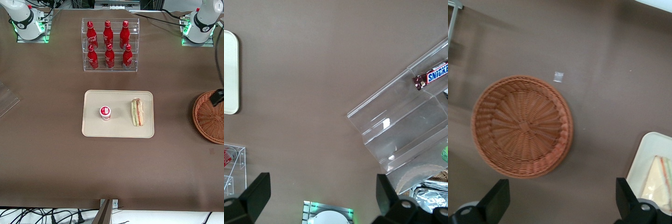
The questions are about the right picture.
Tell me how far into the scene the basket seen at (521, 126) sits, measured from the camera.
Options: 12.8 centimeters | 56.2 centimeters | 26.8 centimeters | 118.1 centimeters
56.2 centimeters
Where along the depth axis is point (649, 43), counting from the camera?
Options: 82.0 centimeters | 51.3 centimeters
51.3 centimeters
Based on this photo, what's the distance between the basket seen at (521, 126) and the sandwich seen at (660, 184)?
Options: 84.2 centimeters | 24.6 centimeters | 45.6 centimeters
45.6 centimeters
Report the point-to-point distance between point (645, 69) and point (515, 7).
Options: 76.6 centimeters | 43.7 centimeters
43.7 centimeters
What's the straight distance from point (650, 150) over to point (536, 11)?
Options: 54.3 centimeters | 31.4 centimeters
54.3 centimeters
